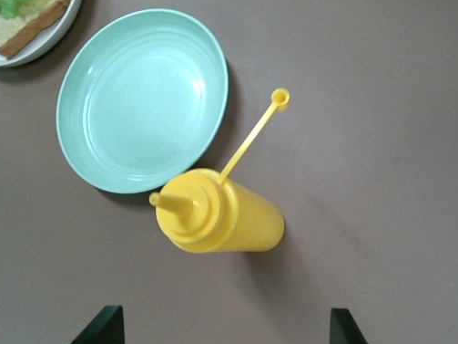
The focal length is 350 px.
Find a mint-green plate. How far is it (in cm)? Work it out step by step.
Position in the image: (143, 99)
Edge pixels: (73, 169), (211, 32)
Apparent size = sqrt((211 - 73)^2 + (169 - 32)^2) = 194 px
Real size: about 19.7 cm
Distance = focal length * real size / apparent size = 350 * 19.7 / 194 = 35.5 cm
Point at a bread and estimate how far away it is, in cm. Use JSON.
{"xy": [13, 33], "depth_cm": 42.9}
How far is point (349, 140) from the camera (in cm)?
31.9
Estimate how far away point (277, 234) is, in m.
0.29
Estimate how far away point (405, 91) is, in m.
0.31
